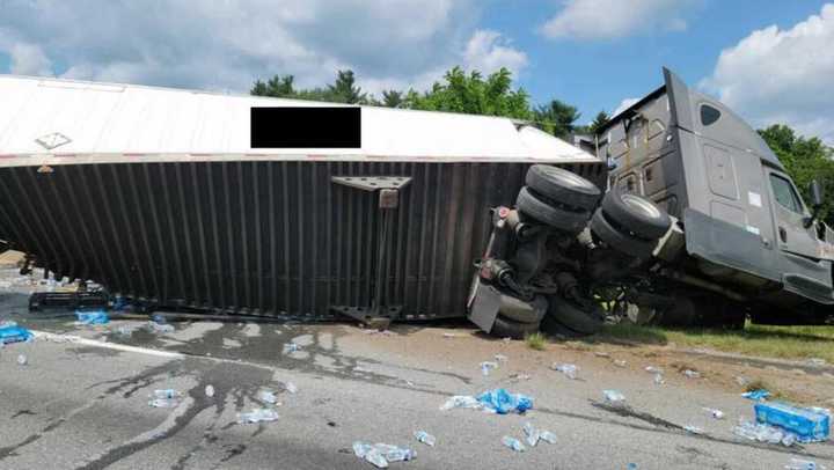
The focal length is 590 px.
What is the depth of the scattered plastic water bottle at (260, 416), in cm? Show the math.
Opposite edges: (237, 418), (278, 413)
True size ≈ 24.2 cm
Size in the image = √((278 − 237)² + (418 − 413)²) = 41 px
Depth = focal length × true size / size in the image = 590 × 24.2 / 41 = 348.2 cm
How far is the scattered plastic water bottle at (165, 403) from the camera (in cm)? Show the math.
Opposite edges: (147, 402), (178, 402)
True size ≈ 18.9 cm
Size in the image = 178 − 147 = 31 px
Depth = focal length × true size / size in the image = 590 × 18.9 / 31 = 359.7 cm
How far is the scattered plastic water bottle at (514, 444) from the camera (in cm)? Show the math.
Opposite edges: (502, 438), (525, 449)
True size ≈ 14.4 cm
Size in the image = √((525 − 502)² + (449 − 438)²) = 25 px
Depth = focal length × true size / size in the image = 590 × 14.4 / 25 = 339.8 cm
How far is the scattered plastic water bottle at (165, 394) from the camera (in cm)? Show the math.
Opposite edges: (153, 393), (180, 393)
True size ≈ 17.7 cm
Size in the image = 180 − 153 = 27 px
Depth = focal length × true size / size in the image = 590 × 17.7 / 27 = 386.8 cm
